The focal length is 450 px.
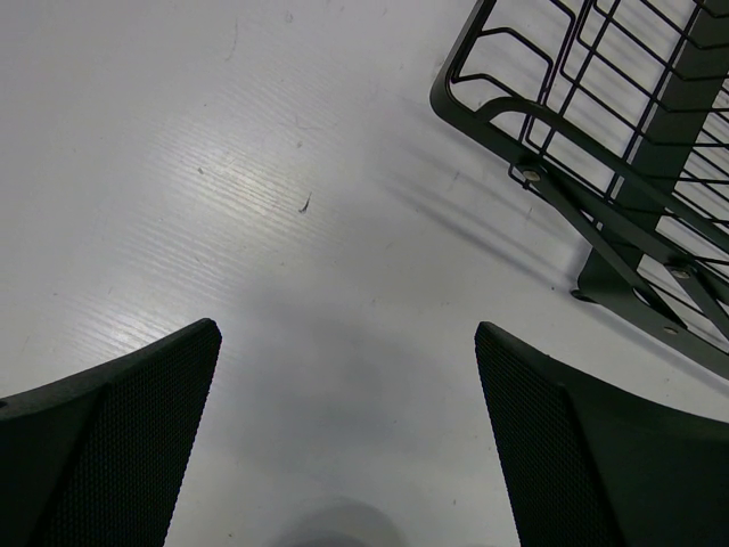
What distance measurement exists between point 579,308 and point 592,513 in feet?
0.996

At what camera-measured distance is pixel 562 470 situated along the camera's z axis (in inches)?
3.26

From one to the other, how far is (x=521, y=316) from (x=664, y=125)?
0.550 ft

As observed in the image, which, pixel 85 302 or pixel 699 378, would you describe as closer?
pixel 85 302

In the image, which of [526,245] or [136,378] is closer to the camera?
[136,378]

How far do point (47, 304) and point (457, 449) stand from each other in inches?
11.42

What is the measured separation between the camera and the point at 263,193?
0.954 feet

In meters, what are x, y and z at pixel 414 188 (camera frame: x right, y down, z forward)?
(0.036, -0.061, 0.312)

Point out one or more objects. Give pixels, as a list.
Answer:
- dish rack [592, 137]

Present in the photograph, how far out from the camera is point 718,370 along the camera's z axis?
34.0 cm

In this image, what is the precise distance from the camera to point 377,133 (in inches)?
12.01

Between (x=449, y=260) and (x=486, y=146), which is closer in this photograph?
(x=486, y=146)

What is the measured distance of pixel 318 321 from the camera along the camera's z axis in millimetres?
302

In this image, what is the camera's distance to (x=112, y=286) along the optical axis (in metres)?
0.274

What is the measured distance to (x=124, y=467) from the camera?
95mm

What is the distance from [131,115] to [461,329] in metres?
0.260

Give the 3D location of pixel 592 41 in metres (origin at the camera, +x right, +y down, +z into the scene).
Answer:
(0.175, -0.178, 0.334)

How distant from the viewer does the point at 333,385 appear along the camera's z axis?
0.306m
